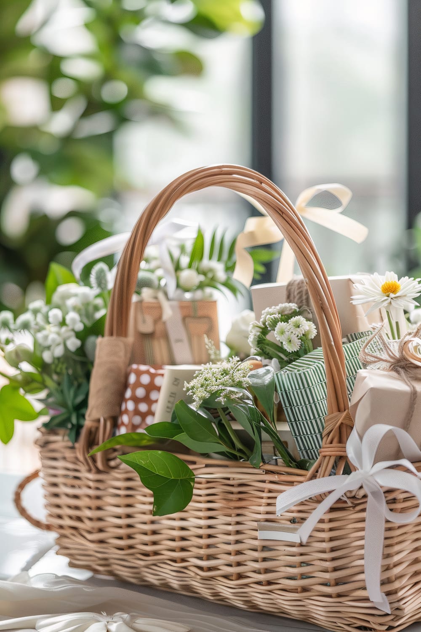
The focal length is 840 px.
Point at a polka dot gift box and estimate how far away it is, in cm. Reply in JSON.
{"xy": [140, 398], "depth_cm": 83.8}
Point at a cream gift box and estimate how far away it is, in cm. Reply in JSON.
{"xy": [341, 299], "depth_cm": 83.0}
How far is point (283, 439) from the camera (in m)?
0.755
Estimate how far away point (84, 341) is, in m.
0.911
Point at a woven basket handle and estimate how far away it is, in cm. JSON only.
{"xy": [306, 266], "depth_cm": 72.8}
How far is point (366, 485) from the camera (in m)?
0.663
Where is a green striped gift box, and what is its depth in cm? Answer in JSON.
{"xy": [313, 395], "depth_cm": 72.3}
